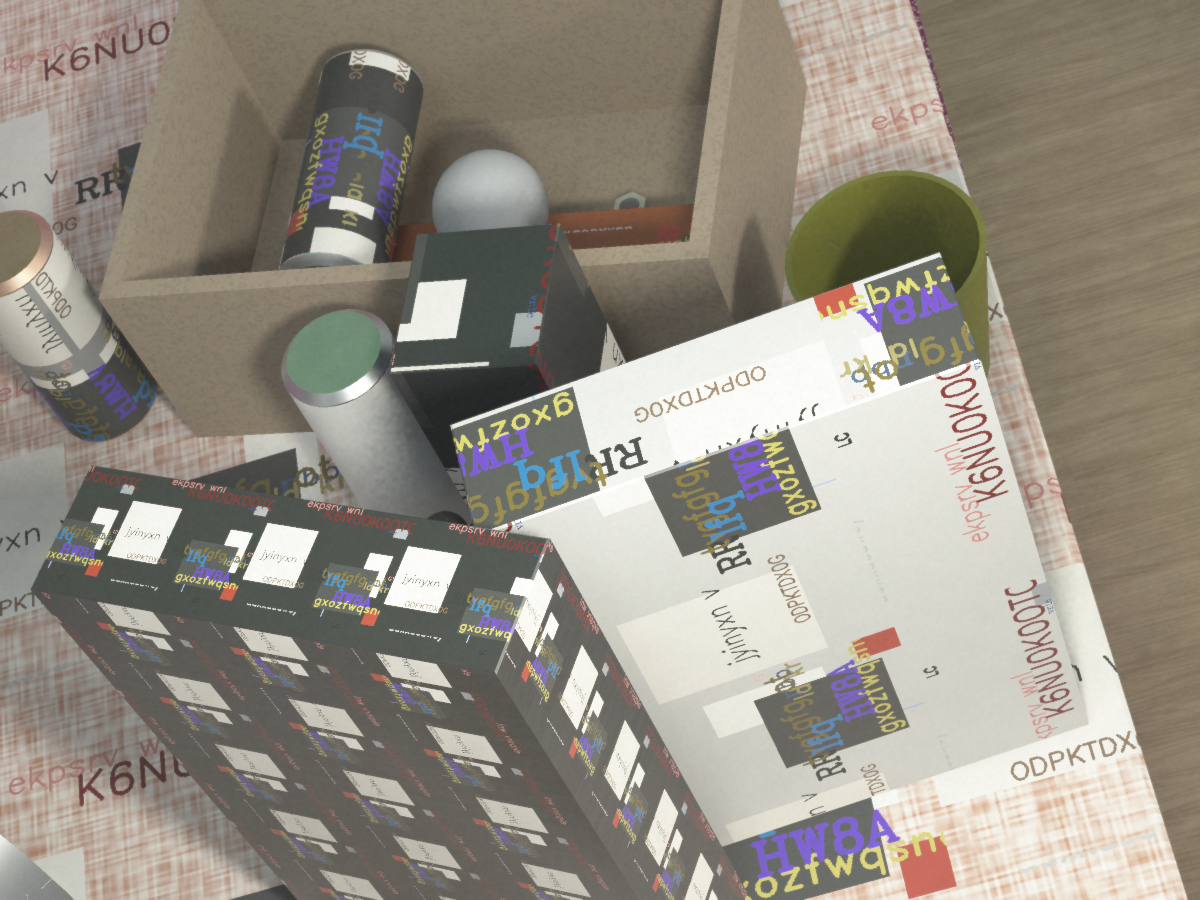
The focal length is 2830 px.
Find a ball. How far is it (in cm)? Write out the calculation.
Location: (489, 193)
Edge pixels: (434, 193), (543, 184)
Size in the image = √((543 − 434)² + (193 − 184)²) = 109 px
True size ≈ 5.2 cm
Depth = focal length × true size ÷ size in the image = 2830 × 5.2 ÷ 109 = 135.0 cm
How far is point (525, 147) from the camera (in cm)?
148.3
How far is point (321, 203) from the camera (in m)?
1.381
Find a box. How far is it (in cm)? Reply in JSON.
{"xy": [380, 696], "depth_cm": 100.8}
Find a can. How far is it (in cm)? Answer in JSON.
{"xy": [366, 416], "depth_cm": 126.5}
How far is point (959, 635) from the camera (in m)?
1.133
